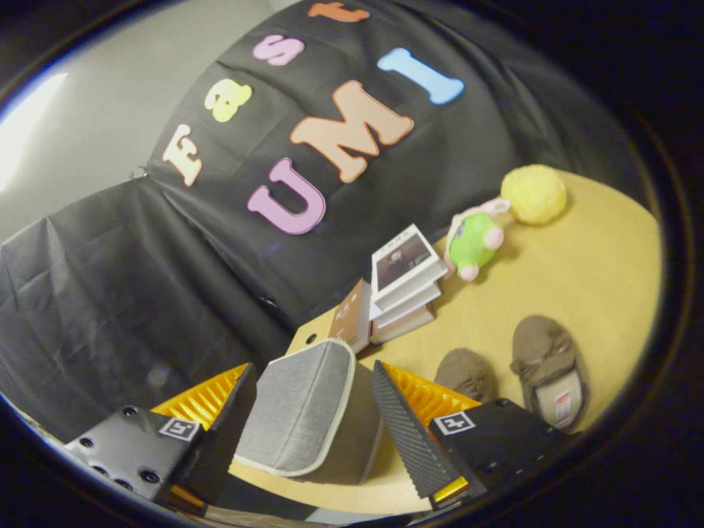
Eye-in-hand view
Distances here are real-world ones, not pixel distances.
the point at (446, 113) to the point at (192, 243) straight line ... 49 inches.
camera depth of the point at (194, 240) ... 39 inches.
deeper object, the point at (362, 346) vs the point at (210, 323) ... The point at (210, 323).
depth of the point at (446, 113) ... 25 inches.
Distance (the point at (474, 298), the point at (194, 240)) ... 46 inches.
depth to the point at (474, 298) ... 18 inches.
